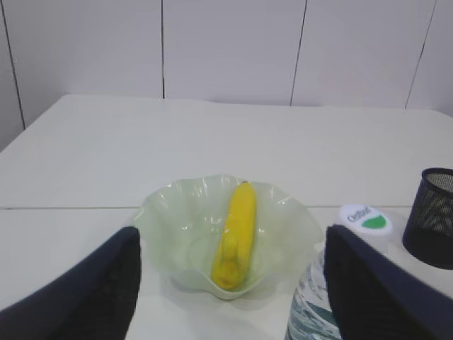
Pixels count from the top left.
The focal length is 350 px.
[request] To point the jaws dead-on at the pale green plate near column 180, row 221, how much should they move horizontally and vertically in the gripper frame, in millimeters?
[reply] 66 millimeters to the left, 166 millimeters down
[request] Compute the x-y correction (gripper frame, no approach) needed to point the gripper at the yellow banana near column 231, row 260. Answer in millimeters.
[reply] 1 millimeter to the right, 125 millimeters down
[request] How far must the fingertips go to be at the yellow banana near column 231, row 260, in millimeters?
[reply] 206 millimeters
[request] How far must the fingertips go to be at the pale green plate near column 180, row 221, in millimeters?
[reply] 349 millimeters
